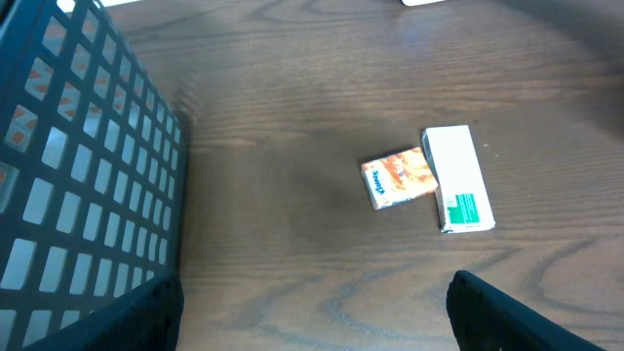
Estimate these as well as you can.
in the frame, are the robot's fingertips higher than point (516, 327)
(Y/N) Y
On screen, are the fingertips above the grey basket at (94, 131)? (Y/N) N
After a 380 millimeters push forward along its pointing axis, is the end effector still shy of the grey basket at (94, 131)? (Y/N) N
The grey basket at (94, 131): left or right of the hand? left
